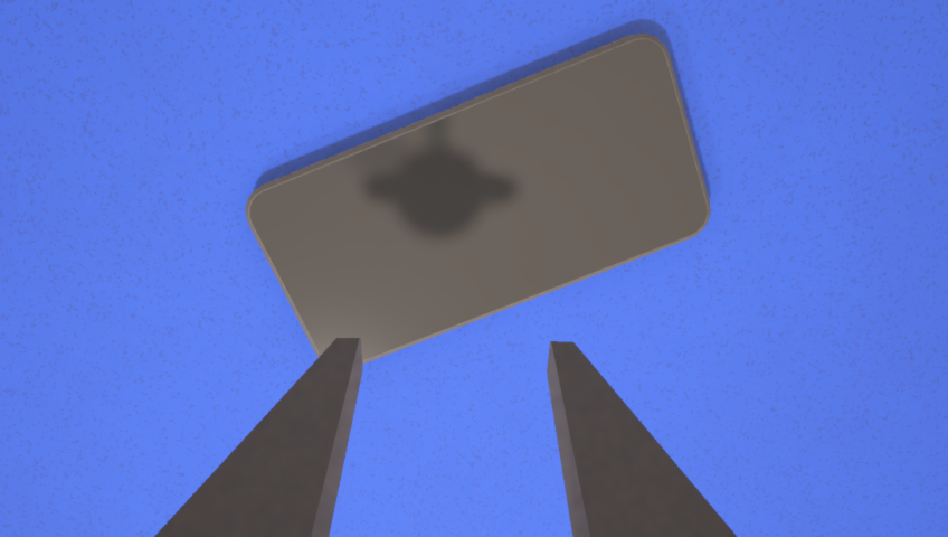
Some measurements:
In the left-right direction, the phone is displaced from the claw by 10 millimeters right.
Along its own axes, the gripper should go toward the spot at pixel (923, 373) by 196 millimeters right and 96 millimeters down.
The up/down move of the end effector in its own frame that lines it up with the spot at pixel (485, 375) is 90 millimeters down.
The fingertips would draw even with the spot at pixel (329, 312) after a forward move of 95 millimeters.
The phone lies ahead of the gripper tips, along the gripper axis, by 107 millimeters.
